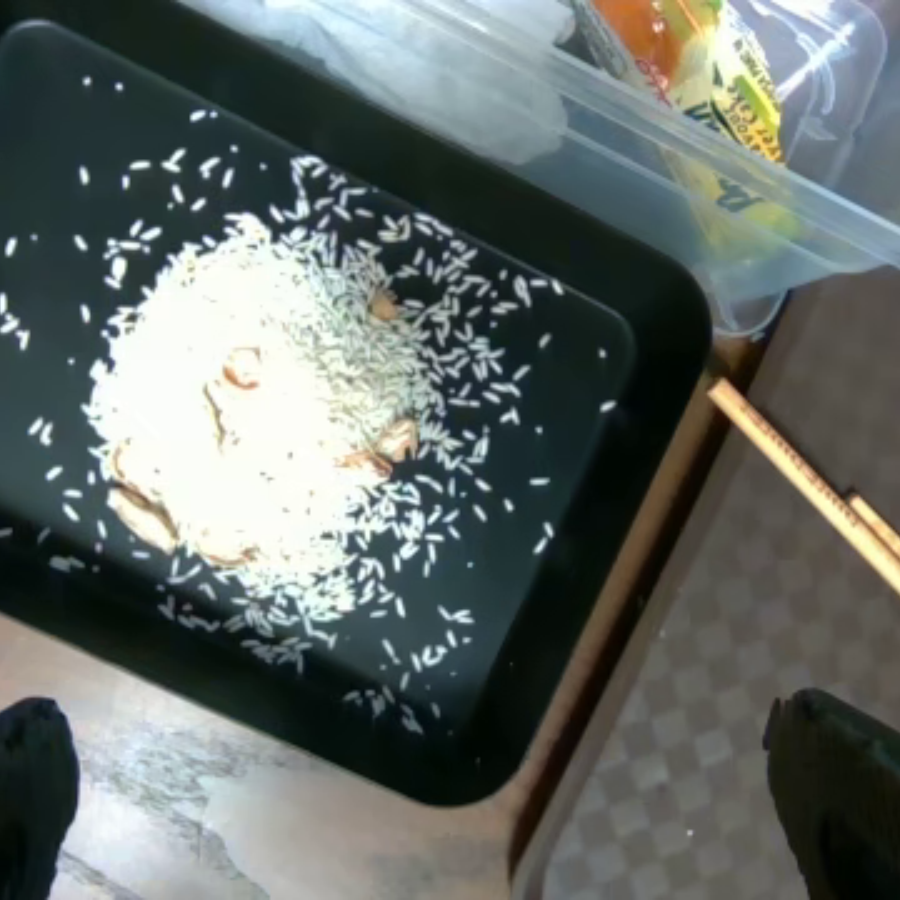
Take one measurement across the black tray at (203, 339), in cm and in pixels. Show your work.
Physical size ≈ 19.5 cm
Edge pixels: (65, 638), (323, 80)
Size in the image = √((323 - 65)² + (638 - 80)²) = 615 px
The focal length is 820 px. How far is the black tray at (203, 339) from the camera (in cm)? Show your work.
Distance from the camera = focal length × physical size / size in the image = 820 × 19.5 / 615 = 26.0 cm
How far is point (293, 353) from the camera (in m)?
0.28
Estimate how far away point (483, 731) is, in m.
0.28
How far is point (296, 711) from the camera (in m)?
0.27
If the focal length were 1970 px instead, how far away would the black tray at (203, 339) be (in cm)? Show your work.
Distance from the camera = focal length × physical size / size in the image = 1970 × 19.5 / 615 = 62.5 cm
